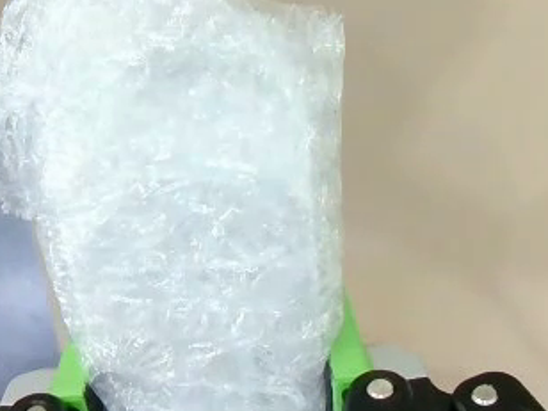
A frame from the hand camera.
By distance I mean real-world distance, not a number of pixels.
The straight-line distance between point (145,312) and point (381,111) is 42.4 centimetres.
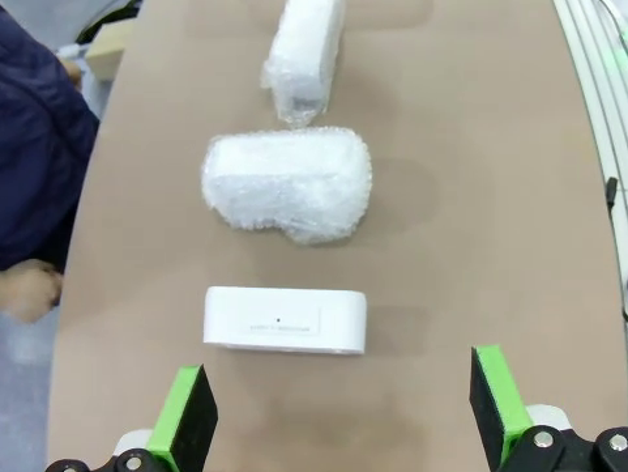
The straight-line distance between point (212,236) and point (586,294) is 38.6 centimetres.
